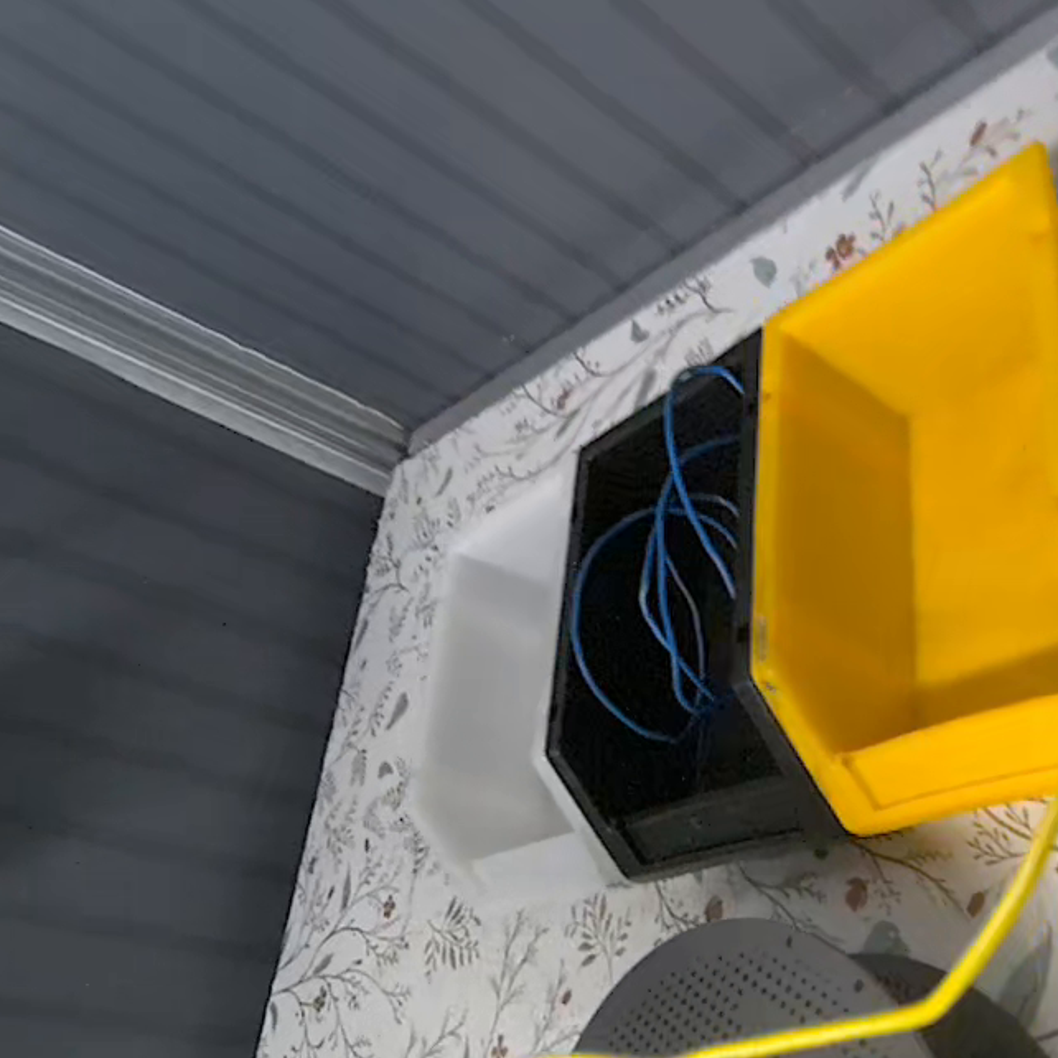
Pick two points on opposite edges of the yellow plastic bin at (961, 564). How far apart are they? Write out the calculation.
True size ≈ 18.4 cm
Edges: (943, 208), (977, 806)
Apparent size = √((977 − 943)² + (806 − 208)²) = 599 px
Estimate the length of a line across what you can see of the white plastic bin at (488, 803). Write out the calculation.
True size ≈ 18.7 cm
Edges: (478, 519), (522, 906)
Apparent size = √((522 − 478)² + (906 − 519)²) = 389 px
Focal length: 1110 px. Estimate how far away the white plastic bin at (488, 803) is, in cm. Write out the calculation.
Distance = focal length × true size / apparent size = 1110 × 18.7 / 389 = 53.4 cm
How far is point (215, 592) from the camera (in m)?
0.869
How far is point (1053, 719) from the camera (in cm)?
32.2
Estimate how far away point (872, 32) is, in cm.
53.2
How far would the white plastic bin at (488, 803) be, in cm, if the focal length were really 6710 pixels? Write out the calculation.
Distance = focal length × true size / apparent size = 6710 × 18.7 / 389 = 322.6 cm
